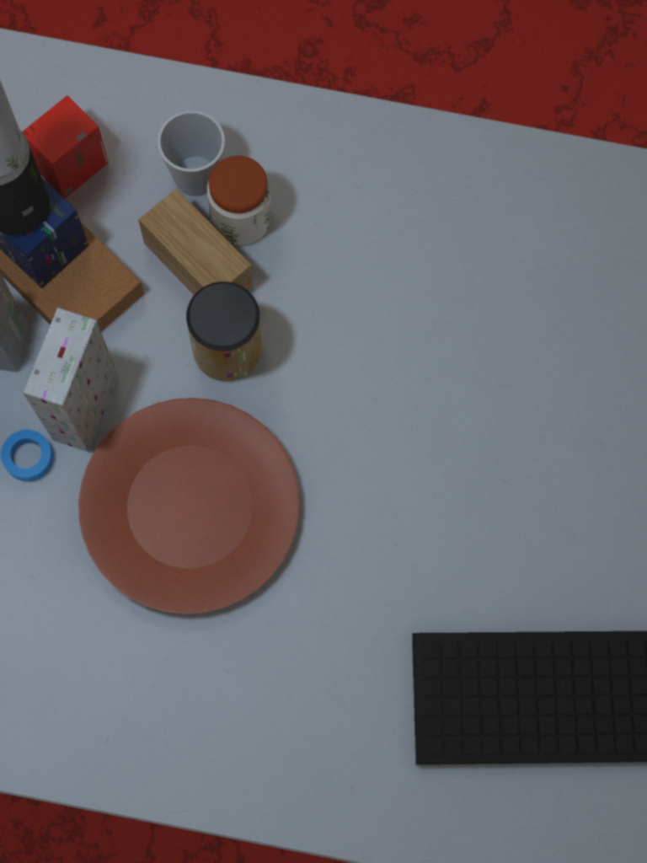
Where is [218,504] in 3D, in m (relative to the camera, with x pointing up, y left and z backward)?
(-0.076, 0.109, -1.421)

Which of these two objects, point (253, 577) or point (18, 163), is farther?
point (253, 577)

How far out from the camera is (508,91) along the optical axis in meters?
2.385

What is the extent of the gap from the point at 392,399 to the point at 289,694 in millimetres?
329

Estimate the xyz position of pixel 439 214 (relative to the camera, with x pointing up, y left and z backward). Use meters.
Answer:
(0.242, -0.129, -1.519)

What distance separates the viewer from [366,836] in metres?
1.342

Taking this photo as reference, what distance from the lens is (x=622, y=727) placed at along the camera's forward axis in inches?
53.55

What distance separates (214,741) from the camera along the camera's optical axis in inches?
53.62

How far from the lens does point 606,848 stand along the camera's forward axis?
1346 mm

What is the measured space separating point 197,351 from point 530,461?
0.370 metres

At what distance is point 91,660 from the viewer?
4.526 ft

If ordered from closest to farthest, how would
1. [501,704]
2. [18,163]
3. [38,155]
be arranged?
[18,163] → [501,704] → [38,155]

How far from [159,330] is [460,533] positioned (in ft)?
1.275

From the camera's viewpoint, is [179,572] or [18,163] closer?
[18,163]

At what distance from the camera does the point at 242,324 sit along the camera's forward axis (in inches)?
53.63

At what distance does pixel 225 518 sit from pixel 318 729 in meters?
0.235

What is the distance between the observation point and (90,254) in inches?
57.28
